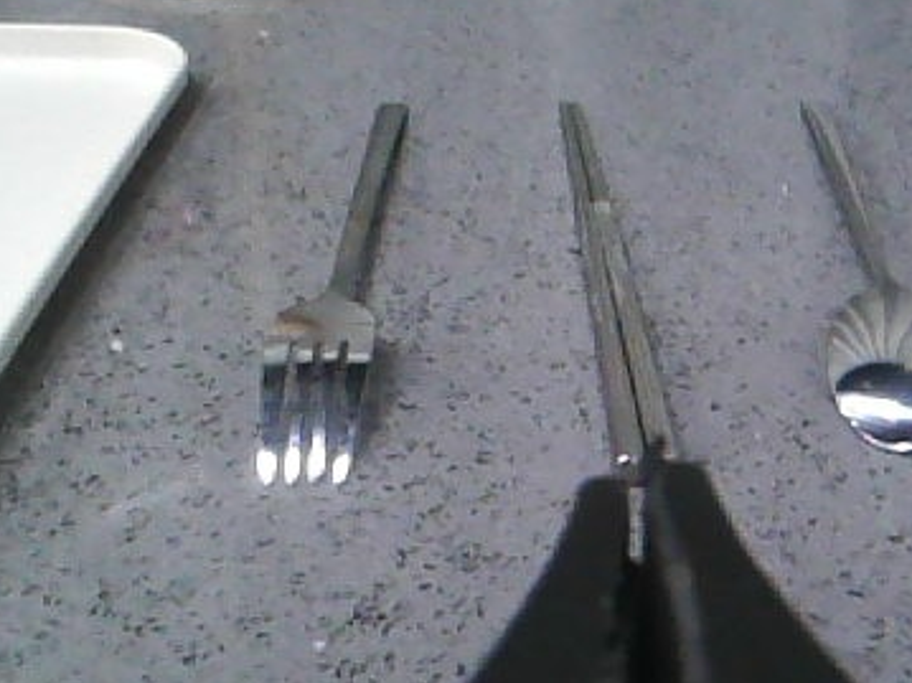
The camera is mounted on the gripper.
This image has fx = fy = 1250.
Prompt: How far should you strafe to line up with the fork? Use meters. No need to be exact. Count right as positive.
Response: -0.07

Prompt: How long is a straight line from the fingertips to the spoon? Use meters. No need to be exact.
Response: 0.19

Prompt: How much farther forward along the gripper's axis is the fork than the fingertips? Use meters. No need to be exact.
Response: 0.16

